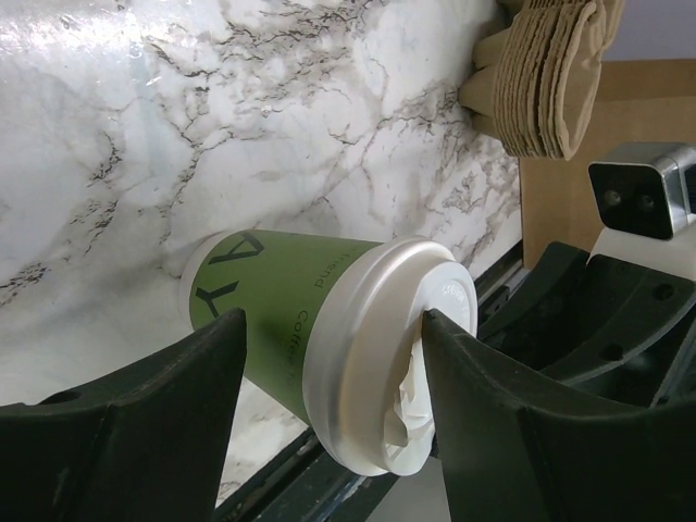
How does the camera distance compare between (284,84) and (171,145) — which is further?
(284,84)

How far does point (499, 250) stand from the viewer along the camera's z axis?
546 millimetres

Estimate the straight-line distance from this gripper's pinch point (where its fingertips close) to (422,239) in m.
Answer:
0.043

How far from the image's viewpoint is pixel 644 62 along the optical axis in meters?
0.466

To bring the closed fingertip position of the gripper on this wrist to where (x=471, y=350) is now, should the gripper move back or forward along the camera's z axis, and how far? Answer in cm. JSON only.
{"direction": "back", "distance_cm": 4.6}

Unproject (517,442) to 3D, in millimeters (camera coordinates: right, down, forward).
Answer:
(25, 27, 64)

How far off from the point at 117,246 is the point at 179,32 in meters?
0.093

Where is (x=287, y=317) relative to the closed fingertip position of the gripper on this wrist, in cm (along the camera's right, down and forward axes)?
(-1.6, -0.1, 0.1)

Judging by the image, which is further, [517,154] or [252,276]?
[517,154]

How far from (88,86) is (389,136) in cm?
19.8

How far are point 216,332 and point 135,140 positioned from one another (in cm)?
10.0

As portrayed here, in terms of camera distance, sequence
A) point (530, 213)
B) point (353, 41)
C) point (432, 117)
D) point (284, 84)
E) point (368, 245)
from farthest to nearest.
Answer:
point (530, 213) > point (432, 117) > point (353, 41) > point (284, 84) > point (368, 245)

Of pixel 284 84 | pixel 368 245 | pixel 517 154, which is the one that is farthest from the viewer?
pixel 517 154

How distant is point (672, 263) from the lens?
19.3 cm

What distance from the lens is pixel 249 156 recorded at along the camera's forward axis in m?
0.216

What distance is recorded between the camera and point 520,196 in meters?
0.564

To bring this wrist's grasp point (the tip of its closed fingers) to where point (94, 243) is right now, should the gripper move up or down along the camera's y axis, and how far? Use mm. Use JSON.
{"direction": "up", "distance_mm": 28}

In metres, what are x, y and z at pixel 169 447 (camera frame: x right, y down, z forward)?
(-0.037, 0.037, 0.087)

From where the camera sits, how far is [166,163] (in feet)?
0.603

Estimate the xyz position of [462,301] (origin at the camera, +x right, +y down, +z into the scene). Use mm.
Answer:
(44, 14, 167)

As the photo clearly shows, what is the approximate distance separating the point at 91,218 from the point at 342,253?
0.099m

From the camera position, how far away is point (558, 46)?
1.011ft

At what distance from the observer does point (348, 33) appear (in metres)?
0.253

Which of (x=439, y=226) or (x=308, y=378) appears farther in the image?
(x=439, y=226)

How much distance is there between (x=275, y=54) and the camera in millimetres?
216

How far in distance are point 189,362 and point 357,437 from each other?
62 mm

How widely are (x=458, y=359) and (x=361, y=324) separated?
0.128 ft
